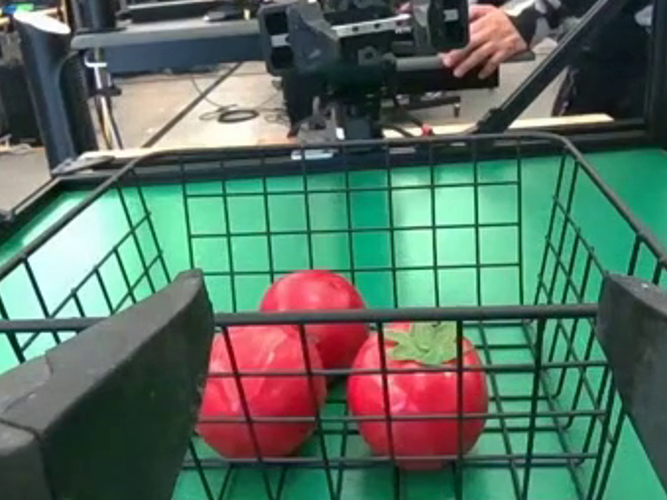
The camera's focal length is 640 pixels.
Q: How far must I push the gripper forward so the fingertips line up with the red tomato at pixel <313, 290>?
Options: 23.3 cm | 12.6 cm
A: 23.3 cm
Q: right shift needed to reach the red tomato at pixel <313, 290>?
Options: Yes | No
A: No
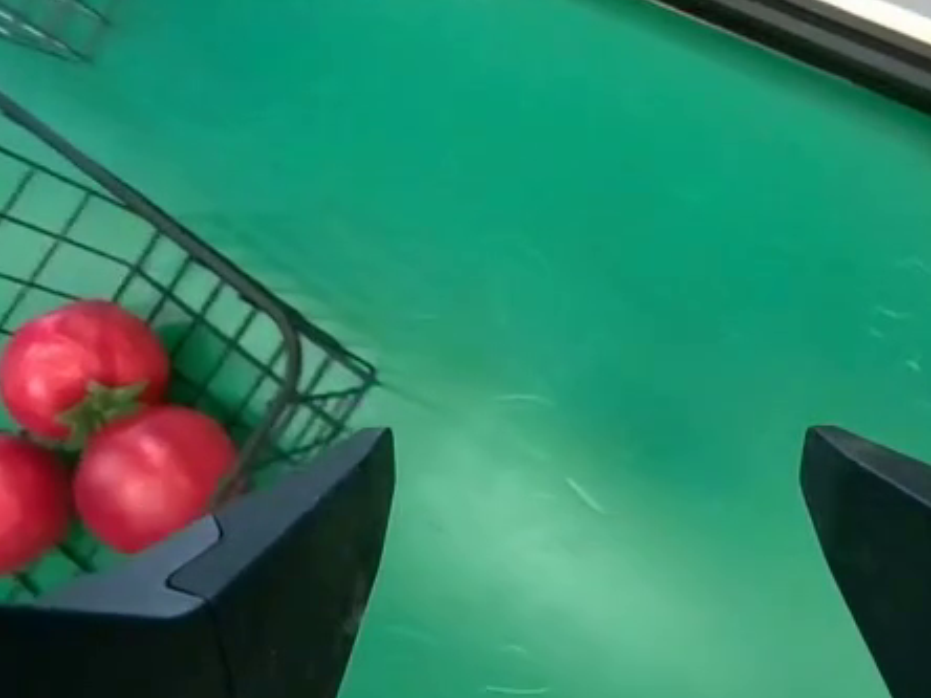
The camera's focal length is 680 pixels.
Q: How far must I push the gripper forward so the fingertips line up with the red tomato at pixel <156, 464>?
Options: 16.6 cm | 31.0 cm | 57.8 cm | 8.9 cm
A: 16.6 cm
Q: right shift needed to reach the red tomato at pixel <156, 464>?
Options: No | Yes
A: No
